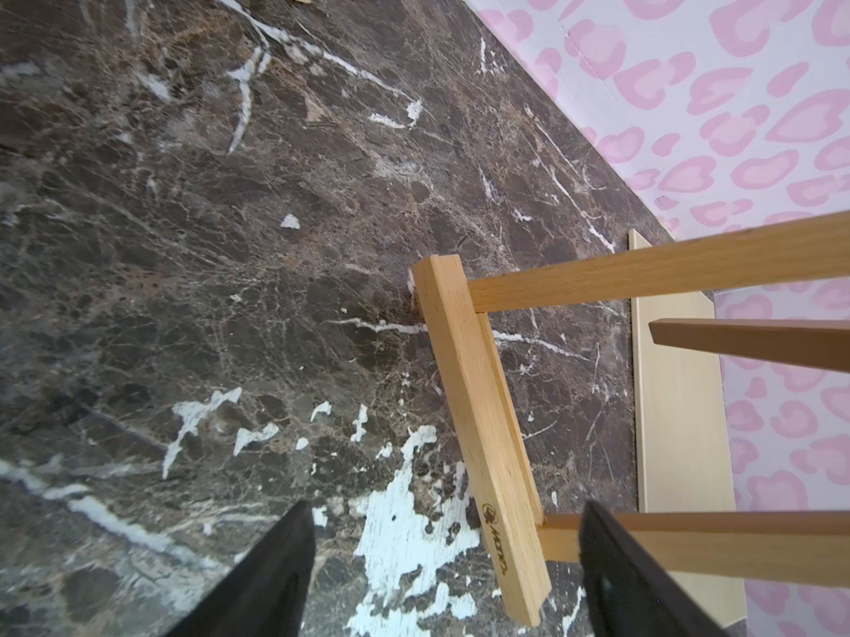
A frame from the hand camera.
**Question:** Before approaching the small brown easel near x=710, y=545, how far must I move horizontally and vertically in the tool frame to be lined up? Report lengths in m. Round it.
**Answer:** Shift 0.12 metres right and 0.07 metres down.

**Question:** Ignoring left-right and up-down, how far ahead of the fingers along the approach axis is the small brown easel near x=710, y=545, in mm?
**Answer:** 34 millimetres.

